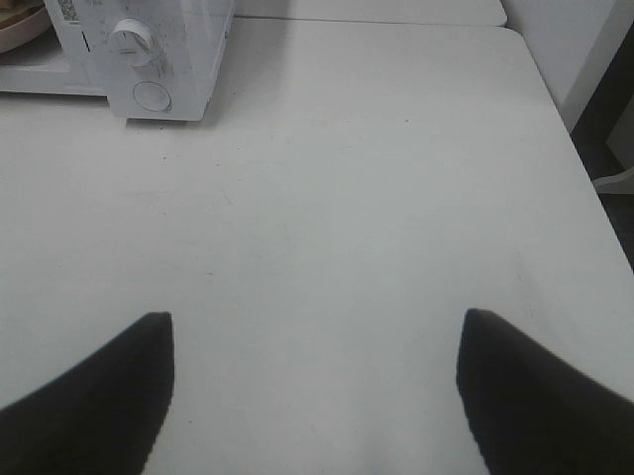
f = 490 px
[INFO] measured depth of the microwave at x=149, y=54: 44.3 cm
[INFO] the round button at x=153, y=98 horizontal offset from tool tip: Left 15.6 cm
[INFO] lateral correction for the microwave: Left
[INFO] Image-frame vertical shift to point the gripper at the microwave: Up
